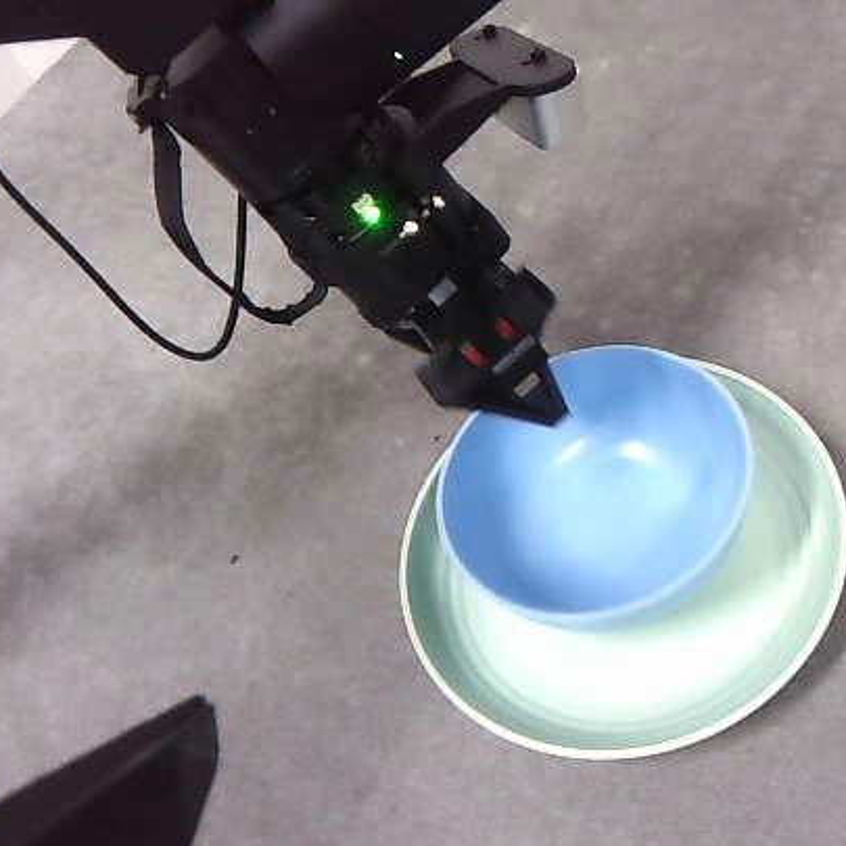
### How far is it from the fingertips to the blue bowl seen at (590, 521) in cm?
32.6 cm

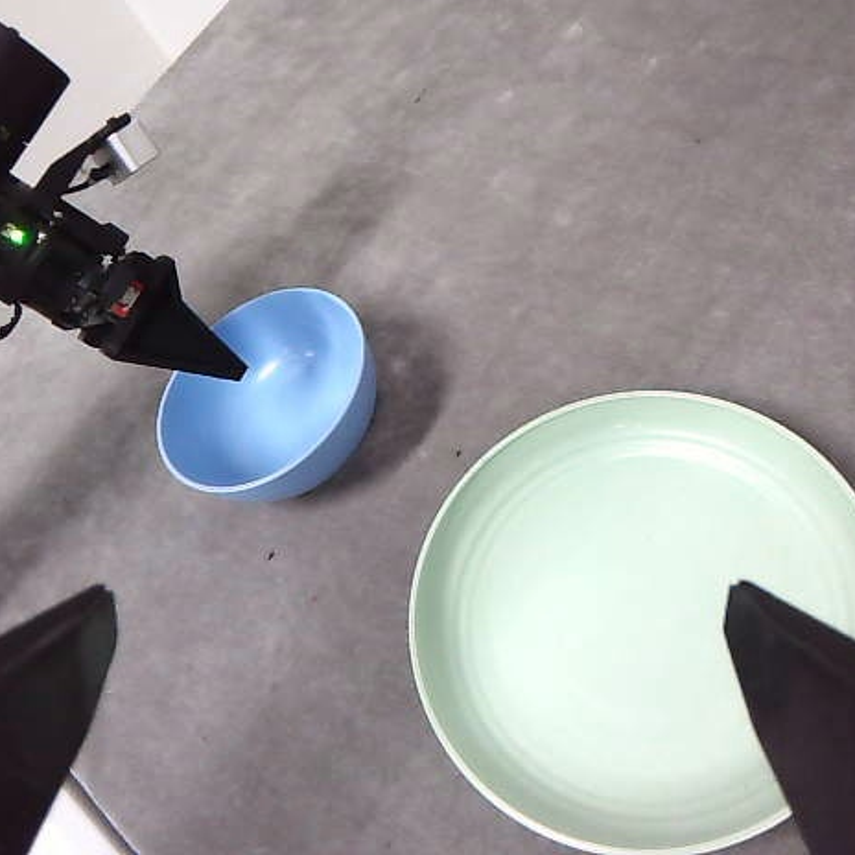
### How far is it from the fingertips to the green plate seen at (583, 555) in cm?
28.2 cm

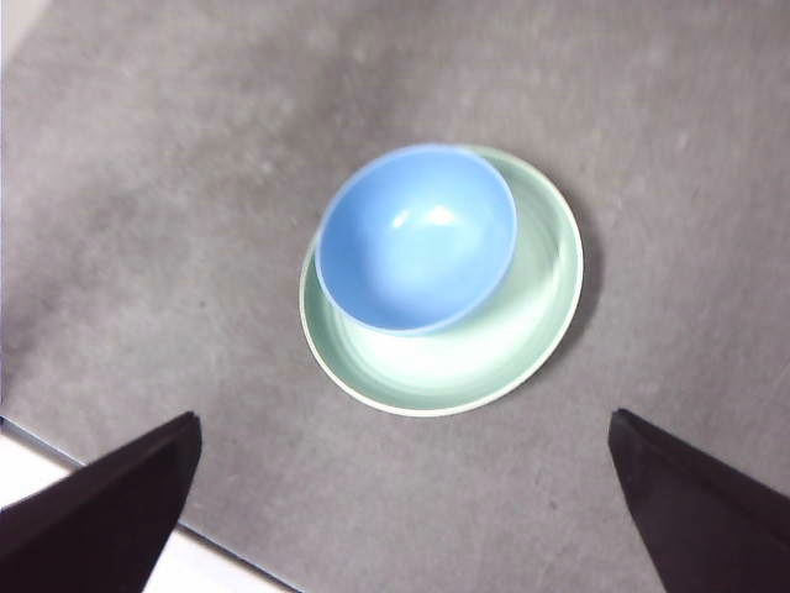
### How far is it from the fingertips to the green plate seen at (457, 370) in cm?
25.7 cm

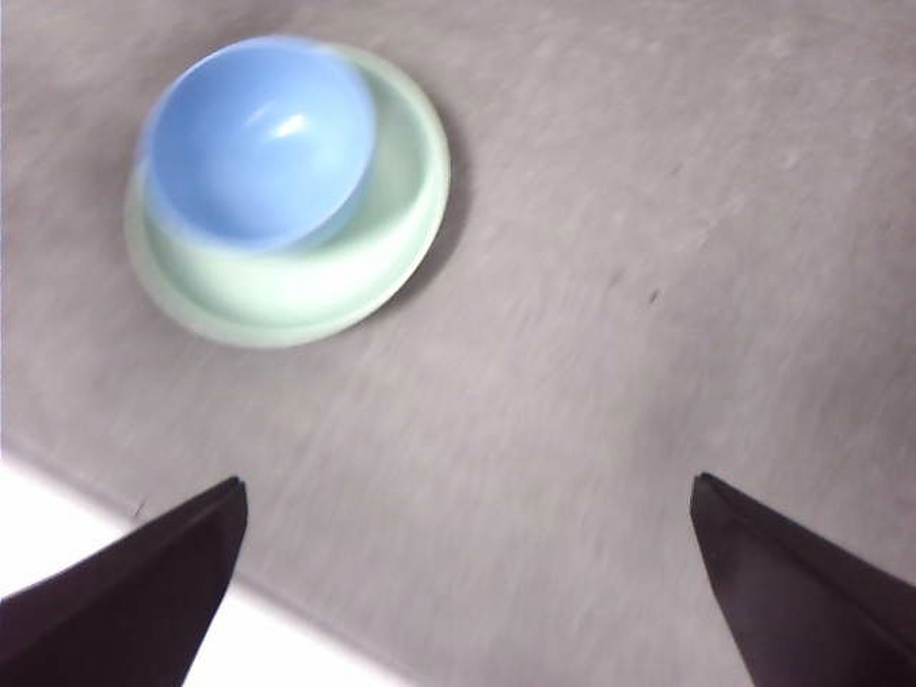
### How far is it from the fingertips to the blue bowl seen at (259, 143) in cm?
35.9 cm

